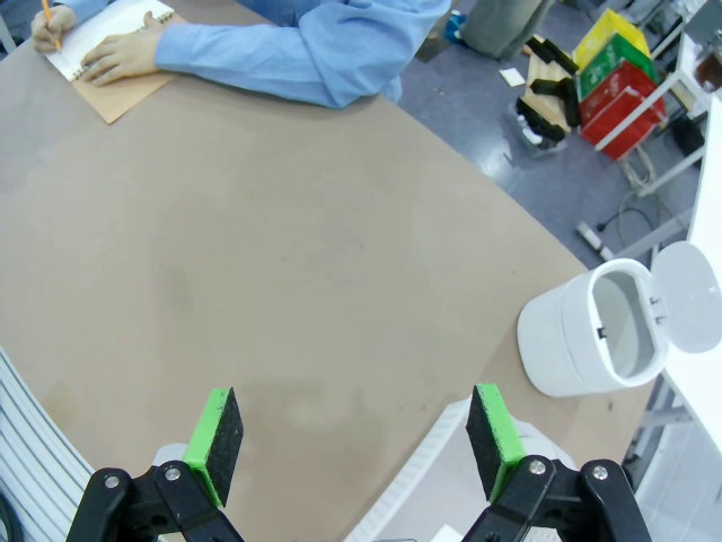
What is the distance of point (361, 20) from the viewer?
450 millimetres

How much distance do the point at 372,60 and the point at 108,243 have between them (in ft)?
1.280

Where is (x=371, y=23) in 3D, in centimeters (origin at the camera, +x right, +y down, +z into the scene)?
(1.3, -32.9, 44.9)

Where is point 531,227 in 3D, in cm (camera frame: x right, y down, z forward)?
(23.6, -7.6, 53.0)

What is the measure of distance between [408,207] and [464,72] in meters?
1.711

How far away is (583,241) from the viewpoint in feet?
5.528

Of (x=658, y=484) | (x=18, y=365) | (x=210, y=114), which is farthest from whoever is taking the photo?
(x=658, y=484)

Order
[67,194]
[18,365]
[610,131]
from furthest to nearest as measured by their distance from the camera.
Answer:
[610,131] > [67,194] > [18,365]

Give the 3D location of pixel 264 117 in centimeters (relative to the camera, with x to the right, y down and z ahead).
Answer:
(-12.7, -21.5, 49.8)

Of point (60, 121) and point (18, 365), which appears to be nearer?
point (18, 365)

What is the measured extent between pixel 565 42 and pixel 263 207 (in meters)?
2.744

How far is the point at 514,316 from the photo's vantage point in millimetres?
484

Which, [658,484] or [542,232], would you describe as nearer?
[542,232]

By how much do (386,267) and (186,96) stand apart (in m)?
0.357

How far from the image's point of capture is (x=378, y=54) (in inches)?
18.35

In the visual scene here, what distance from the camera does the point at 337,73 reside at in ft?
1.535

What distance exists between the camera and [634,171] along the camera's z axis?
1.903 meters

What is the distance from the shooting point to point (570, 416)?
45.9 centimetres

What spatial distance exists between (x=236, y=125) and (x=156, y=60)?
162 mm

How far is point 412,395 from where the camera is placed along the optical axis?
1.415 feet

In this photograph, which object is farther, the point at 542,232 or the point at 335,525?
the point at 542,232

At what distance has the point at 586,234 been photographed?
164.5 cm

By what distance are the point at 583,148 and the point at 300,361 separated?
2.063m
